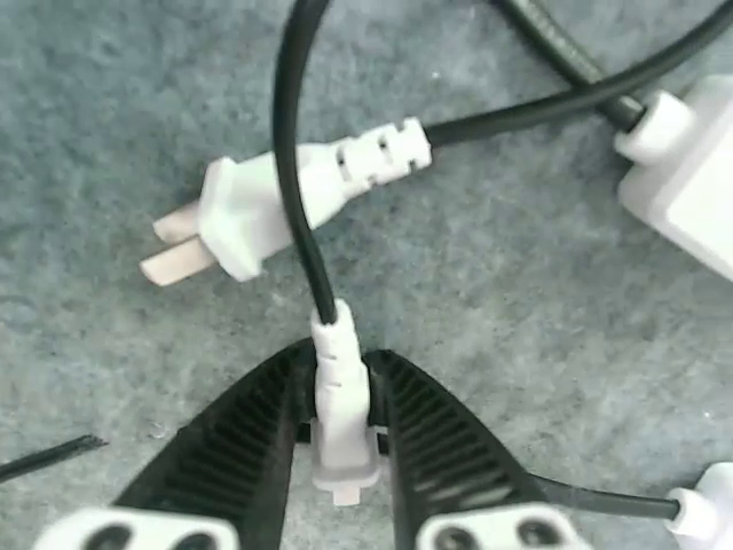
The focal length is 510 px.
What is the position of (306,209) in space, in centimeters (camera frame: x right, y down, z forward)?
(-1.2, -1.1, 8.8)

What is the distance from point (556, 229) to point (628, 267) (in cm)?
2.0

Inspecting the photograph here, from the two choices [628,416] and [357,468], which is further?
[628,416]

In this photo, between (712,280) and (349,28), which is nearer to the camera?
(349,28)

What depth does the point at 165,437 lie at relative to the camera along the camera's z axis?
13.0 cm

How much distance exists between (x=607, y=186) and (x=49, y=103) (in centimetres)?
11.2

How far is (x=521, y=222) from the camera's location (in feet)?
0.365

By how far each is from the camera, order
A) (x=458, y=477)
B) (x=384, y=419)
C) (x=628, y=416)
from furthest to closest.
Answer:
(x=628, y=416) > (x=384, y=419) > (x=458, y=477)

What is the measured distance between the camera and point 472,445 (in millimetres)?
95

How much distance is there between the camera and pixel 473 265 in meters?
0.115

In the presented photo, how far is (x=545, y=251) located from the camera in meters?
0.114

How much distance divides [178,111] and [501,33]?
2.47 inches

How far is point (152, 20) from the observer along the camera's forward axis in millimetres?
93

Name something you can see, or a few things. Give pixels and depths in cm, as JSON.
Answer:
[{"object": "white plug", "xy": [339, 430], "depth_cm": 10.6}, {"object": "white outlet socket", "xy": [687, 189], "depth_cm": 9.1}]

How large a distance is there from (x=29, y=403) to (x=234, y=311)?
5.6 centimetres

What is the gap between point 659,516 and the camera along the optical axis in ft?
0.443

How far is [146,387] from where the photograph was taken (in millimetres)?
124

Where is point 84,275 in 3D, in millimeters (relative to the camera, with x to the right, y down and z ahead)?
(-63, 0, 112)
